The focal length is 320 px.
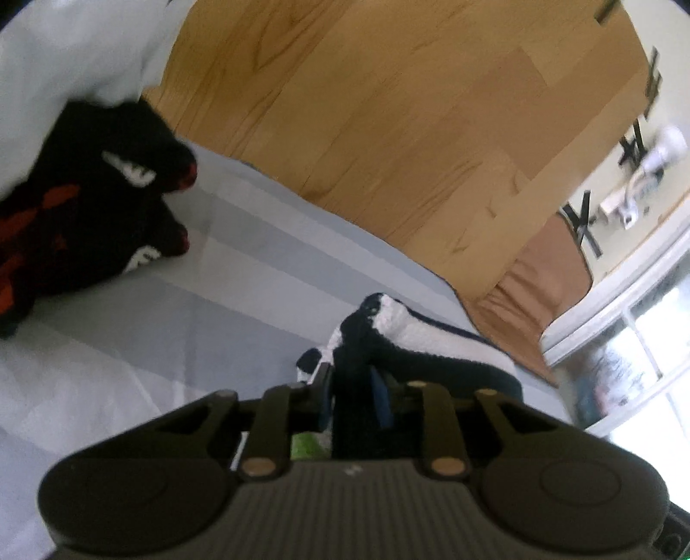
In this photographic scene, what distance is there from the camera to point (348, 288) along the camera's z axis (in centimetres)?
31.5

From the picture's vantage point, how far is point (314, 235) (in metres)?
0.34

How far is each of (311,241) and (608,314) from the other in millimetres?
803

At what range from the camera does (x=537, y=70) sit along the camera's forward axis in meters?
0.30

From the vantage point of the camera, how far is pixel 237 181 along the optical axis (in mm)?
315

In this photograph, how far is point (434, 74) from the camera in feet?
1.02

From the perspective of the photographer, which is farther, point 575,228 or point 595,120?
point 575,228

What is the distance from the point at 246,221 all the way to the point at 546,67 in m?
0.44

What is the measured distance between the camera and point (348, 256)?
1.185 ft

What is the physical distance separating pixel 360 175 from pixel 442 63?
18.6cm

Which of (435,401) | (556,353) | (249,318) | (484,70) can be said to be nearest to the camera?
(435,401)

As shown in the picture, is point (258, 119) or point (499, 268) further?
point (499, 268)

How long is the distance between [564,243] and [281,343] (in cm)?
58.3

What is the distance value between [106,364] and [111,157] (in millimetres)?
104

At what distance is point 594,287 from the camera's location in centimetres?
67.3

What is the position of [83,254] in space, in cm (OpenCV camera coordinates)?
(-13.3, -2.0, 11.7)

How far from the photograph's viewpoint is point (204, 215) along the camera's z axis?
0.24 m

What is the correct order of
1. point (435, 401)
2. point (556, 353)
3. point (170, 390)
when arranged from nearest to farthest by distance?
point (435, 401) → point (170, 390) → point (556, 353)

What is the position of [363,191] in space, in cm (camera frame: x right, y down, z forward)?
(1.5, -14.2, 42.4)

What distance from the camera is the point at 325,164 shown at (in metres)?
0.39

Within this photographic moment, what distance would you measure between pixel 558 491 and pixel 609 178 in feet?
2.15

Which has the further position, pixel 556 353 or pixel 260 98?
pixel 556 353

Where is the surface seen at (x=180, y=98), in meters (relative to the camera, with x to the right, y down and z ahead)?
(-0.201, -0.231, 0.286)
